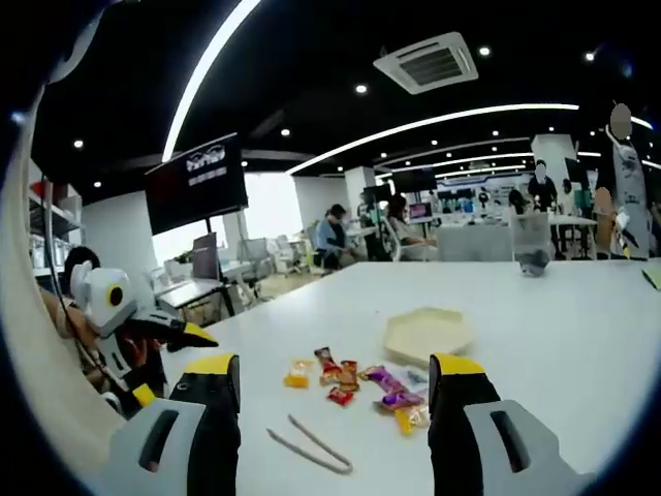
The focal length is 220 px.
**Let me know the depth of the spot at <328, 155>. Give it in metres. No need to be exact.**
4.84m

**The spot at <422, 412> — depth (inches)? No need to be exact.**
9in

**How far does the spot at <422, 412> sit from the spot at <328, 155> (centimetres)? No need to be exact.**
530cm

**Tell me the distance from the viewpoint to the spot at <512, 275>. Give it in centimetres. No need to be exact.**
64cm

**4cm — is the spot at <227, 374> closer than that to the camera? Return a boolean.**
false

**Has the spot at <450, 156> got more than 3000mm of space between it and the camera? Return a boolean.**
true

